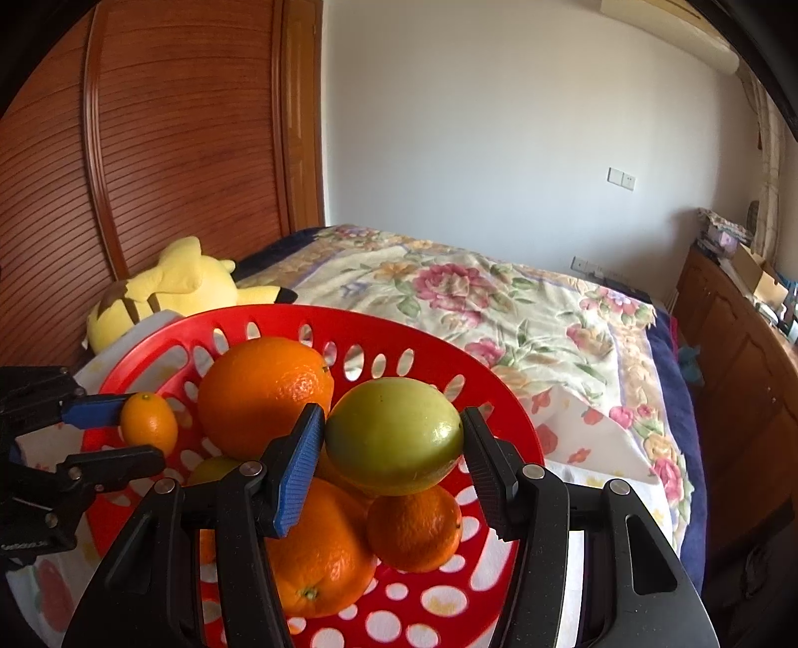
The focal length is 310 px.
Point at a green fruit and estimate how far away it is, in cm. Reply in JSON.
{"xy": [394, 432], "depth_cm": 9.6}
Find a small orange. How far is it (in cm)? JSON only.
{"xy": [414, 532], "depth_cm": 10.3}
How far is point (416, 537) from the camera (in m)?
0.102
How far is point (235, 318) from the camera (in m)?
0.208
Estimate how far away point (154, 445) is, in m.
0.103
